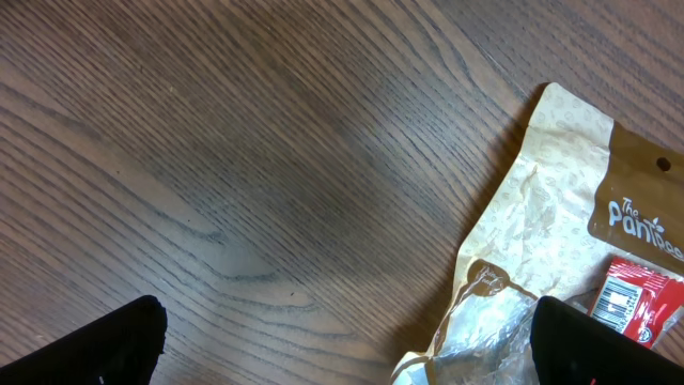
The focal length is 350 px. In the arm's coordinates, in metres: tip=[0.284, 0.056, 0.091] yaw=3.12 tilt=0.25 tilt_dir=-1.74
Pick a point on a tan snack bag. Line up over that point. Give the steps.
Tan snack bag: at (592, 186)
Spot straight below the gripper: (333, 217)
Offset right in the image ~ 0.127 m
Offset up in the image ~ 0.023 m
Image right, in the arm's axes = (cos(yaw), sin(yaw)) = (cos(3.12), sin(3.12)) = (-1.000, 0.022)
Image up, in the arm's axes = (-sin(yaw), cos(yaw)) = (-0.022, -1.000)
Move = offset right * image right + offset up * image up = 0.127 * (-1.000, 0.022) + 0.023 * (-0.022, -1.000) = (-0.128, -0.020) m
New position = tip + move = (0.284, 0.056) + (-0.128, -0.020) = (0.156, 0.036) m
Length of the move = sqrt((-0.128)**2 + (-0.020)**2) = 0.130 m
Lined up before the move (within 0.02 m)? 0.130 >= 0.02, so no
